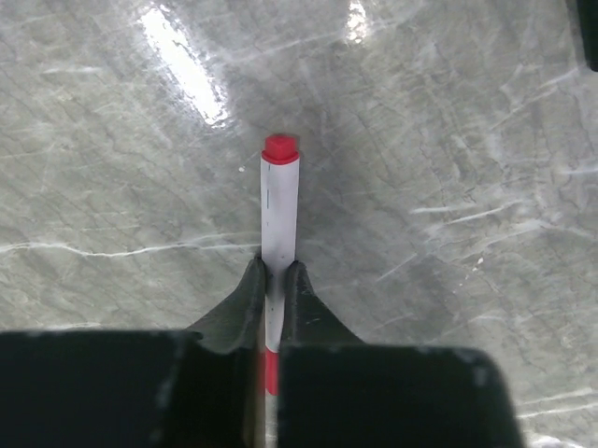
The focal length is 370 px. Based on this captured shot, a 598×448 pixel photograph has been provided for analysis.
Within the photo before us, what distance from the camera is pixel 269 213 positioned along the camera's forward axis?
12.9 cm

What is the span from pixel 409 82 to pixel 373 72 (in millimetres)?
13

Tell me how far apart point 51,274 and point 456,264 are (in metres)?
0.172

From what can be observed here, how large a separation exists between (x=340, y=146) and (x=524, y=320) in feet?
0.395

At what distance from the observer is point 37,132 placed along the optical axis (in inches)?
4.97

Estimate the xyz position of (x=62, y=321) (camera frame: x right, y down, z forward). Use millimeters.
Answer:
(-109, 44, 168)

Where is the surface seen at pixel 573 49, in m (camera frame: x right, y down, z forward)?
(0.086, -0.056, 0.113)

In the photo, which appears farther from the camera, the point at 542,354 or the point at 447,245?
the point at 542,354

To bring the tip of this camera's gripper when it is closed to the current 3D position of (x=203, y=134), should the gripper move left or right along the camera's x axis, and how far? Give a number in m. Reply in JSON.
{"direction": "left", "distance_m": 0.027}

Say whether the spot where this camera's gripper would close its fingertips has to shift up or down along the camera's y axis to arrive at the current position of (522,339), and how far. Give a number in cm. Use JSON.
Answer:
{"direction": "down", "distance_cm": 3.6}

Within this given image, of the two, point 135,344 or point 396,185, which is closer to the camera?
point 135,344

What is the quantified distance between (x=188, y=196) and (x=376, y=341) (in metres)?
0.108

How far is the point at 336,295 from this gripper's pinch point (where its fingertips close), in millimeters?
28

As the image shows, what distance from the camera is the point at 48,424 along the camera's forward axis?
30 millimetres

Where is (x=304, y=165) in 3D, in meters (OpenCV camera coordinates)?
(0.002, -0.022, 0.132)

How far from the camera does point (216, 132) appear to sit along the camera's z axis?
0.414ft

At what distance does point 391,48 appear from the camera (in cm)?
11.3

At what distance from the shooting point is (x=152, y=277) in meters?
0.156

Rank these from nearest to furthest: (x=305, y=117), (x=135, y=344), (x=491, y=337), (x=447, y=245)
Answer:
(x=135, y=344), (x=305, y=117), (x=447, y=245), (x=491, y=337)

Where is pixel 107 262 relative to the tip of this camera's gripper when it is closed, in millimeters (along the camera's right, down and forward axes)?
(-74, -2, 3)

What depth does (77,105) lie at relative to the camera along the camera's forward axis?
0.122 metres

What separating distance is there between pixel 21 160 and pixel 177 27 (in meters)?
0.077

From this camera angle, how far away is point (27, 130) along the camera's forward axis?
0.414 ft

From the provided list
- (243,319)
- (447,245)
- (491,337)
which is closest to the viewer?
(243,319)

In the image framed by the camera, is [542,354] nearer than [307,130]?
No

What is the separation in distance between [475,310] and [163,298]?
13.9 centimetres

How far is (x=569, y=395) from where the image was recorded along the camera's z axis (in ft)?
0.627
